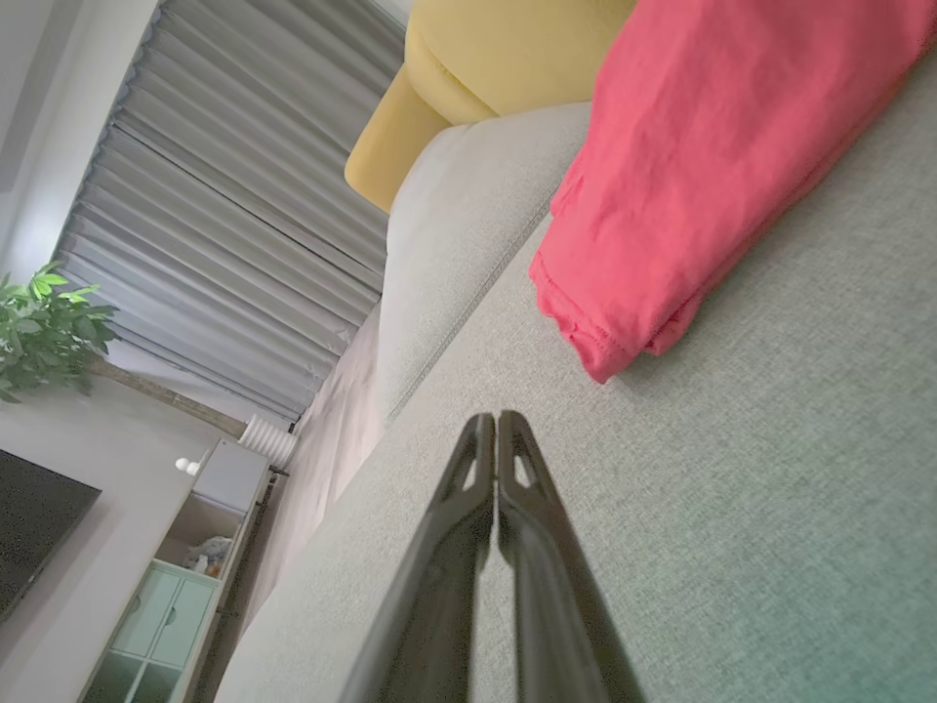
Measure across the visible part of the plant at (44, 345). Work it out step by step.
Actual span ≈ 68.3 cm
Endpoints: (34, 273), (50, 387)
Span in the image = sqrt((50 - 34)^2 + (387 - 273)^2) = 115 px
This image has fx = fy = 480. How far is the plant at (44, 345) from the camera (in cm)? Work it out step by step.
Distance from the camera = focal length * actual span / span in the image = 480 * 68.3 / 115 = 285.1 cm
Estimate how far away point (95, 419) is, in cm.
289.3
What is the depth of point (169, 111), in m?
3.04
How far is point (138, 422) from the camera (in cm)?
308.4
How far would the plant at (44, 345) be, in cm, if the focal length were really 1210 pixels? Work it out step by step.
Distance from the camera = focal length * actual span / span in the image = 1210 * 68.3 / 115 = 718.6 cm
